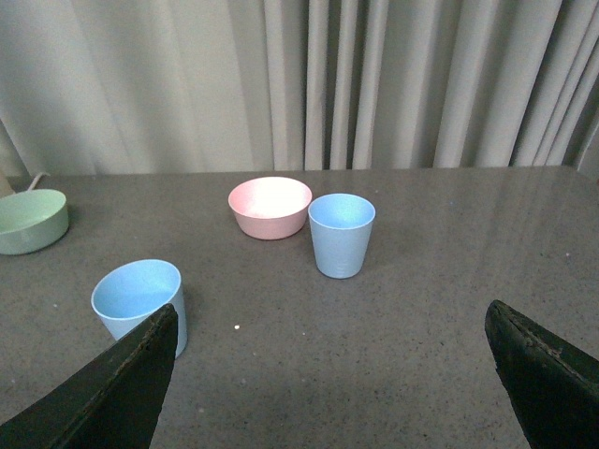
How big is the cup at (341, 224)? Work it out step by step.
Physical span ≈ 10.3 cm
Edges: (341, 194), (341, 278)
Span in pixels = 278 - 194 = 84 px
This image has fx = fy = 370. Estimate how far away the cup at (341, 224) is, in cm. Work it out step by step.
Depth = focal length * physical span / span in pixels = 370 * 10.3 / 84 = 45.4 cm
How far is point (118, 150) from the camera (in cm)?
69.7
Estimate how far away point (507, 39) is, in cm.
58.8
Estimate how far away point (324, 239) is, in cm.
41.5
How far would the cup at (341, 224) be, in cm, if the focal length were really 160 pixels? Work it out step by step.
Depth = focal length * physical span / span in pixels = 160 * 10.3 / 84 = 19.6 cm
